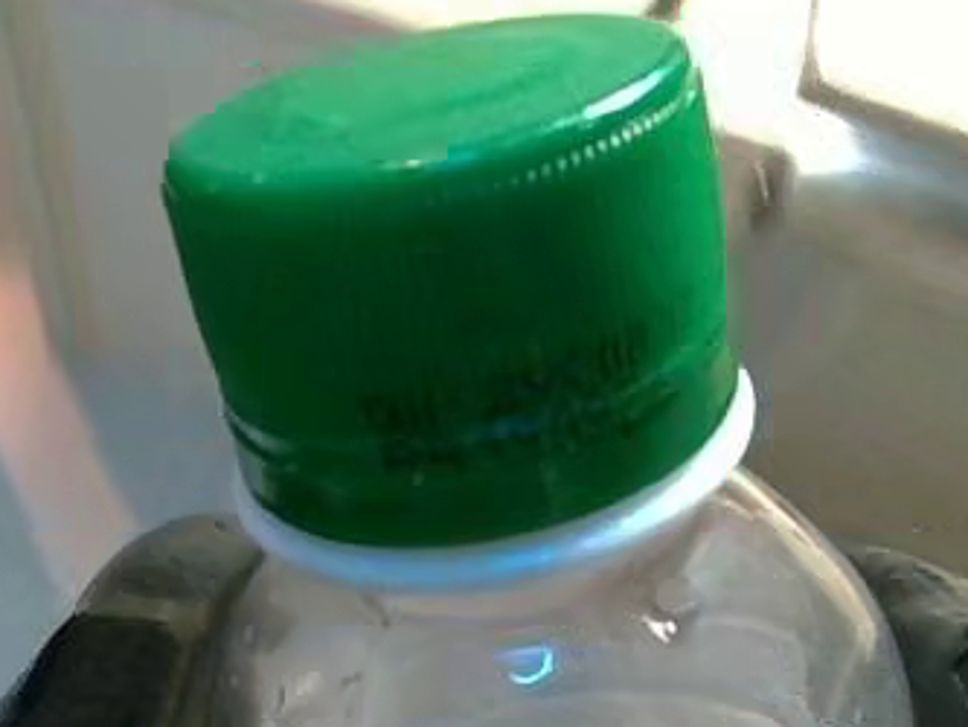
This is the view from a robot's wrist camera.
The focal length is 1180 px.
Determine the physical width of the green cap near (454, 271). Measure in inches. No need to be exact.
1
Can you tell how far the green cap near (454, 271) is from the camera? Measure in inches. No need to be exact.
2
